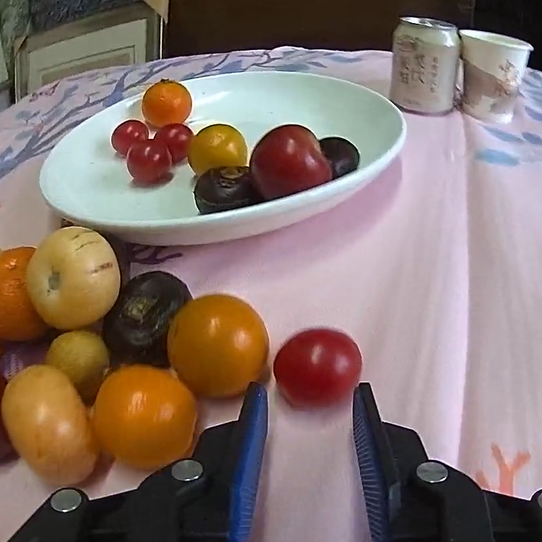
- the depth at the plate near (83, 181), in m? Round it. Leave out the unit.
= 0.25
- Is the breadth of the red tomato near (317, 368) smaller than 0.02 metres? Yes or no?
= No.
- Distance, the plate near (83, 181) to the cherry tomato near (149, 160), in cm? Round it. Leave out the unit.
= 6
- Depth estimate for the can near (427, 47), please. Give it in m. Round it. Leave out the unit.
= 0.30
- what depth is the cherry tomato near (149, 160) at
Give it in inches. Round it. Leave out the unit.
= 9
